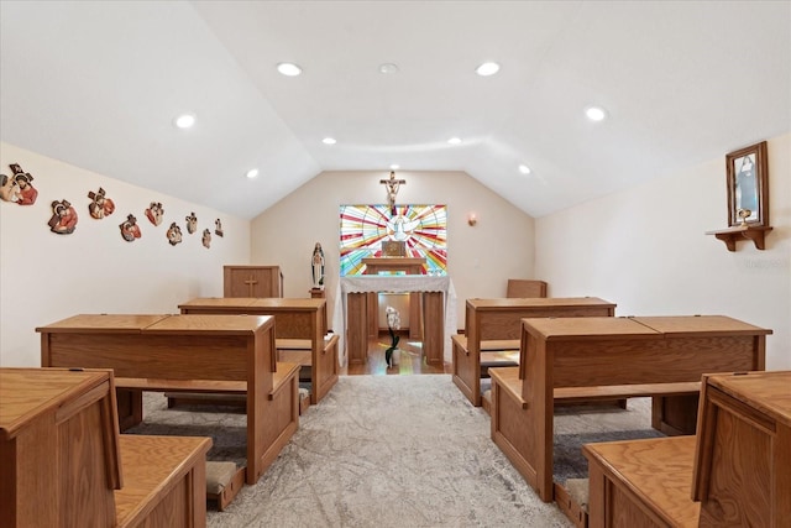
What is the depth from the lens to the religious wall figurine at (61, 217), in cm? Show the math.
Edge pixels: (63, 199), (62, 234)
Real span parallel to the image plane ≈ 24.2 cm
Span in the image = √((63 − 62)² + (234 − 199)²) = 35 px
Focal length ≈ 370 px
Distance = focal length × real span ÷ span in the image = 370 × 24.2 ÷ 35 = 255.8 cm
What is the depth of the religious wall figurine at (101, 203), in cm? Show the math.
Edge pixels: (100, 186), (100, 219)
Real span parallel to the image plane ≈ 25.7 cm
Span in the image = 219 − 186 = 33 px
Distance = focal length × real span ÷ span in the image = 370 × 25.7 ÷ 33 = 288.2 cm
